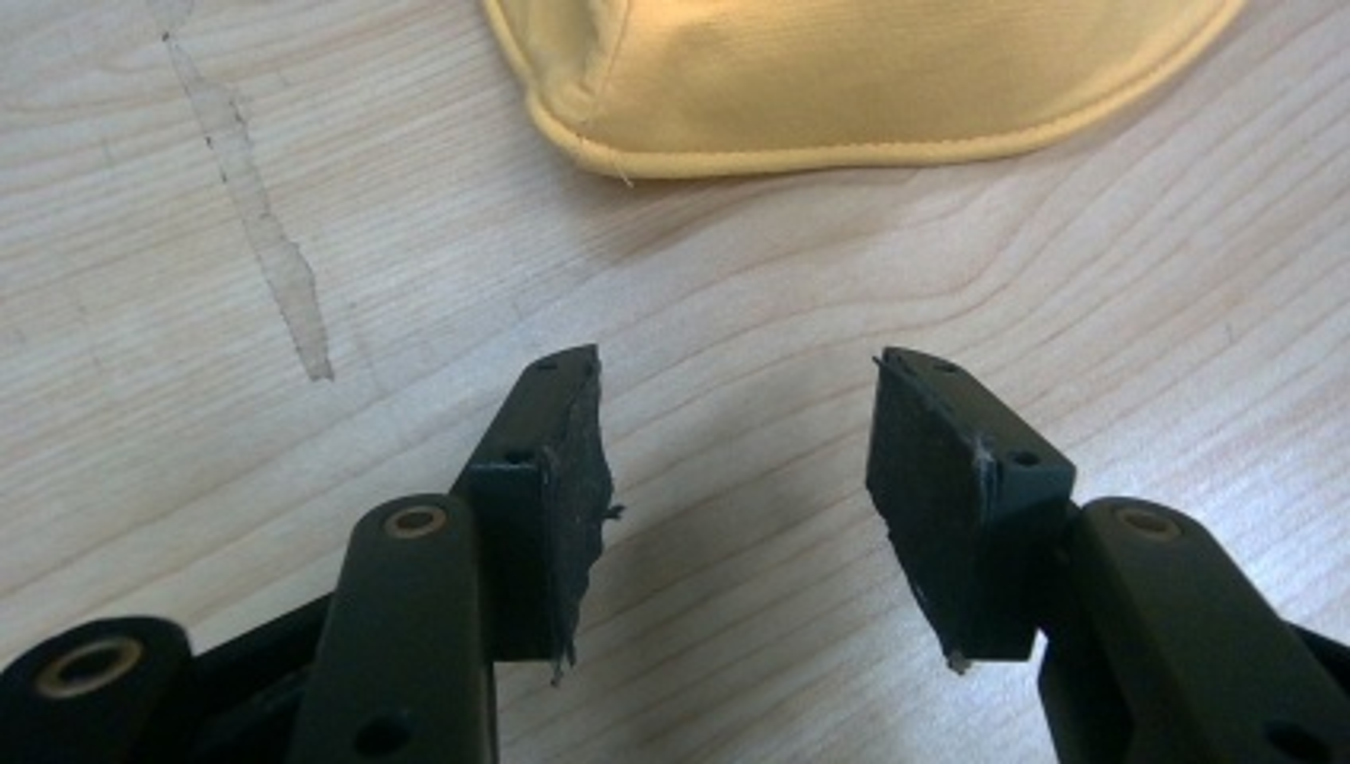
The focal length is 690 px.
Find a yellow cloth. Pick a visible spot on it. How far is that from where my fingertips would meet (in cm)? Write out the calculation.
Where the fingertips would meet: pixel (733, 428), depth ≈ 11.4 cm
Yellow cloth: pixel (686, 87), depth ≈ 11.4 cm
Forward = object depth − fingertip depth = 11.4 − 11.4 = 0.0 cm
Right of the fingertips ≈ -0.8 cm
Down from the fingertips ≈ -5.6 cm
Total distance = √(forward² + right² + down²) = √(0.0² + (-0.8)² + (-5.6)²) = 5.7 cm
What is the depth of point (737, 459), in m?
0.127
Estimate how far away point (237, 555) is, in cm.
12.8
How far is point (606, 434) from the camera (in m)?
0.130
